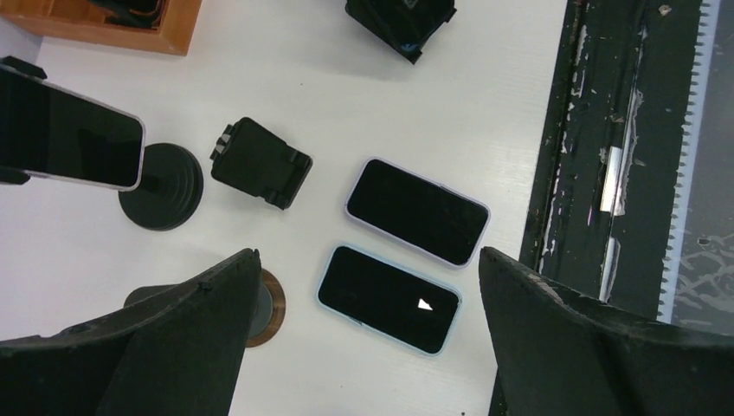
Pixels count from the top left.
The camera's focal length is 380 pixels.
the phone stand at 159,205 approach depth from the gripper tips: 216 mm
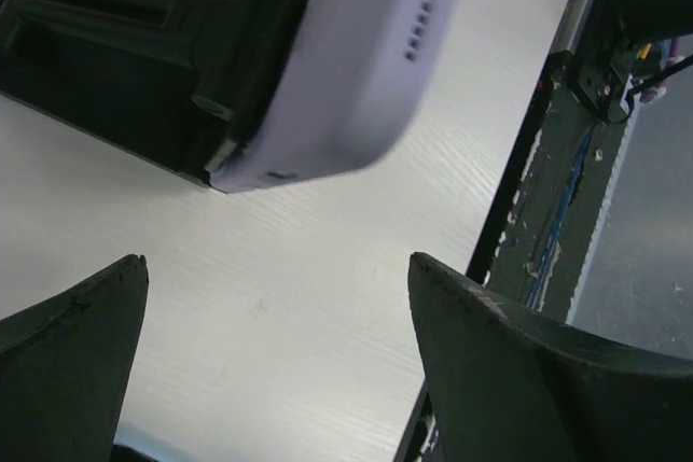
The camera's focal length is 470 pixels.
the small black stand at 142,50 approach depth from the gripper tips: 52 mm
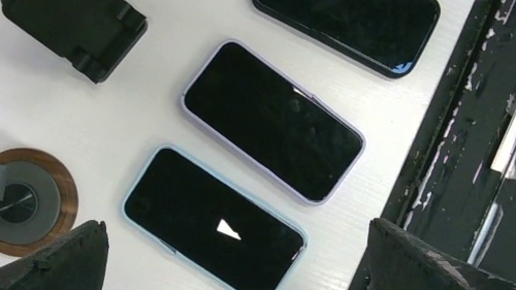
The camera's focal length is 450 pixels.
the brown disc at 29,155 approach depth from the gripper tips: 174 mm
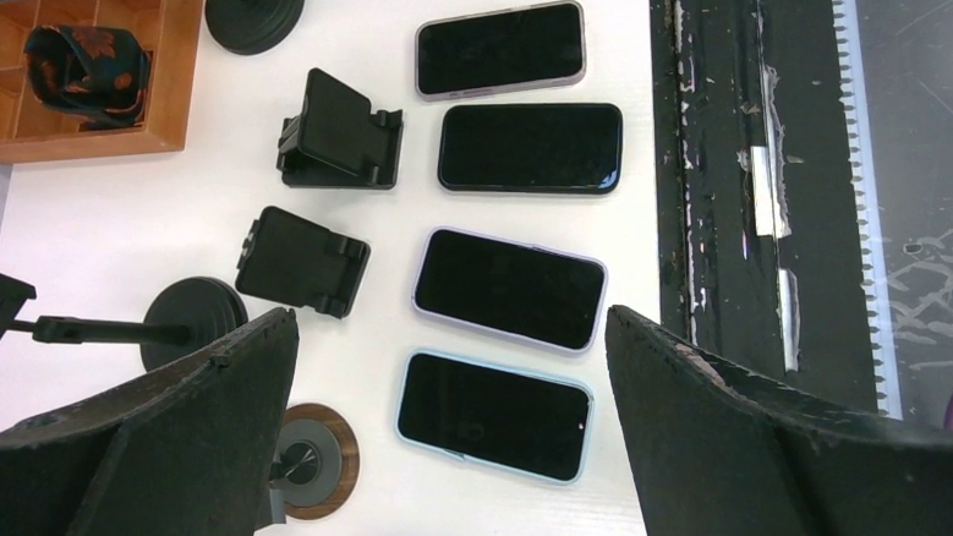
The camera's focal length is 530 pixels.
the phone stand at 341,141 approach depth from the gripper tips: 259 mm
